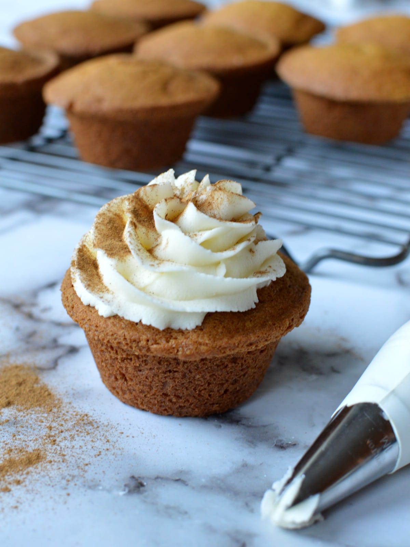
- Find the depth of the golden brown cupcake top @ (131, 88). Use millimeters. No need to be exact. Just the number.
= 421
- I'd like to know the distance between the white frosting swirl @ (176, 253) and the golden brown cupcake top @ (131, 88). Use millimeters. No need to be exact. Just the number.
= 172
- How far does the camera sit from the metal piping tip? Use millimeters. No need to be exact. Just the number.
= 245
- Which one is closer up, pixel (313, 69) or the cupcake base @ (194, 351)?
= cupcake base @ (194, 351)
- Guess how far the cupcake @ (183, 295) is from the lens. Use millimeters. No need to be exact. Just the number.
= 264
